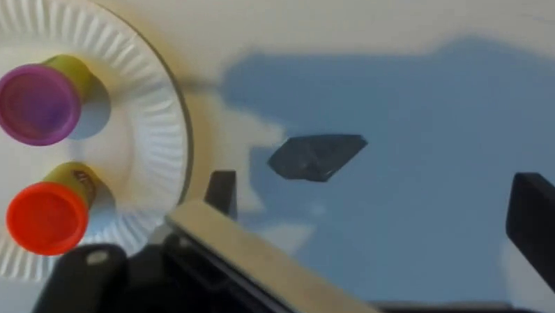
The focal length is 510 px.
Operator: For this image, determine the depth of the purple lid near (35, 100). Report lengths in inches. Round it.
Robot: 12
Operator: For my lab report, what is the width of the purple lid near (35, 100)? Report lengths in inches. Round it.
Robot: 2
